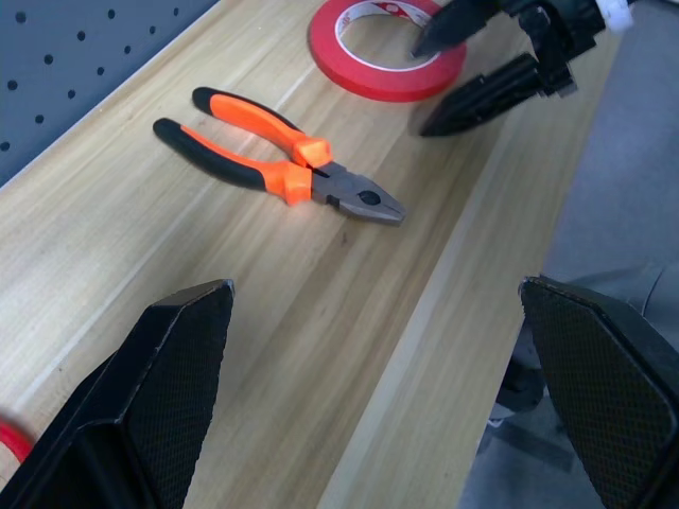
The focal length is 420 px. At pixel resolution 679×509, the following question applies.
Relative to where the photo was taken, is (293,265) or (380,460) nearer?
(380,460)

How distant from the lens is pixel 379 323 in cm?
21.1

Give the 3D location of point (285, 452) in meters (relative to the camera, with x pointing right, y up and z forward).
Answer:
(-0.023, -0.087, 0.182)

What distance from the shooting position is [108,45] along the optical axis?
260 millimetres

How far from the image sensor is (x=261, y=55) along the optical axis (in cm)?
30.0

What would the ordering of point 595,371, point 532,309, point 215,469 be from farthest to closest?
1. point 215,469
2. point 532,309
3. point 595,371

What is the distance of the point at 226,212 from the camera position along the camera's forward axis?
23.9cm

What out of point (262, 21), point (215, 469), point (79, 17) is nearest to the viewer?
point (215, 469)

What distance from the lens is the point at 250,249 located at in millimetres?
228

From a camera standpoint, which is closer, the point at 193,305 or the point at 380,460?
the point at 193,305

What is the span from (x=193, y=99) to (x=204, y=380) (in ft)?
0.769

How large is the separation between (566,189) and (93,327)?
28.5 cm

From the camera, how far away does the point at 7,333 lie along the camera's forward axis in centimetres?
20.3

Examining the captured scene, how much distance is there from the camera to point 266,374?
0.646ft

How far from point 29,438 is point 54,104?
7.42 inches

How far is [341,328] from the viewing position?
20.9 centimetres

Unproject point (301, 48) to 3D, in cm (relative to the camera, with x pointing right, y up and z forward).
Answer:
(-2.7, 15.3, 30.6)

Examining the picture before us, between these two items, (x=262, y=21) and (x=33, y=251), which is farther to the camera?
(x=262, y=21)

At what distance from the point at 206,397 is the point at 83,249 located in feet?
0.604

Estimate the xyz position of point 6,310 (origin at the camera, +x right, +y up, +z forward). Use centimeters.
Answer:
(-16.8, -2.9, 20.9)

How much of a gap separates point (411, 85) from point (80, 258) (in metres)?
0.231

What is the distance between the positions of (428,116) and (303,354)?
18.1 centimetres

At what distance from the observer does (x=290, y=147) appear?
0.247 meters
